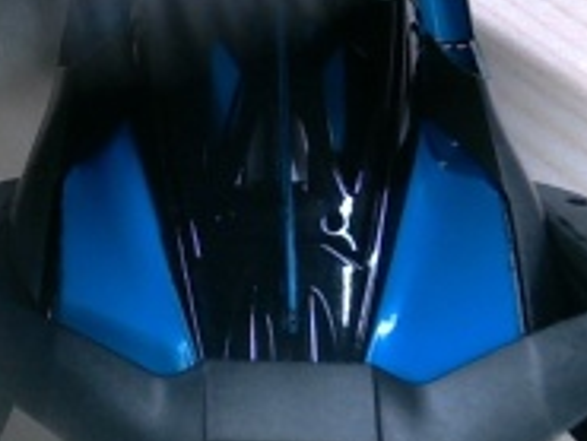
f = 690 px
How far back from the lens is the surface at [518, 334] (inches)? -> 2.8 inches.
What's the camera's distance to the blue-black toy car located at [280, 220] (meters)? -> 0.072 meters.
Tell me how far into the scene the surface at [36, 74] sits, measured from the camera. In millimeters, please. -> 122 millimeters.
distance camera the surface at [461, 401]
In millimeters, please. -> 63 millimeters.
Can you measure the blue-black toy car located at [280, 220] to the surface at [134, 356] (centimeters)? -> 2.0 centimeters.
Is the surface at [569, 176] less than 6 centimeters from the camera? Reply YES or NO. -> NO.
